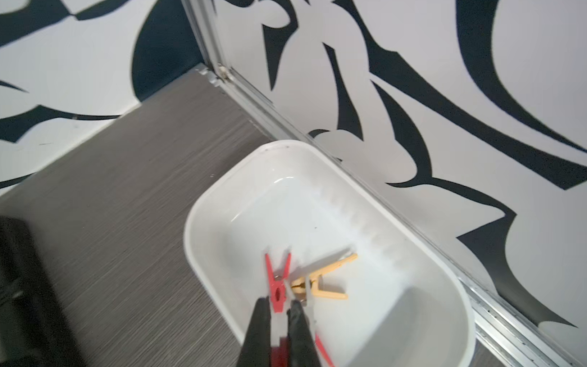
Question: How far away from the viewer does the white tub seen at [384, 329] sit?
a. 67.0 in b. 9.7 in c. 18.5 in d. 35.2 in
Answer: b

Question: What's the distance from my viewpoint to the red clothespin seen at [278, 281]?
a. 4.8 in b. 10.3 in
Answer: b

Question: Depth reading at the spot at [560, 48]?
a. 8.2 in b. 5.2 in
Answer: b

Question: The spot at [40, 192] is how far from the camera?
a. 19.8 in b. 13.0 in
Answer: b

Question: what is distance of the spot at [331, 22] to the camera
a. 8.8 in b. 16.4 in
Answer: a

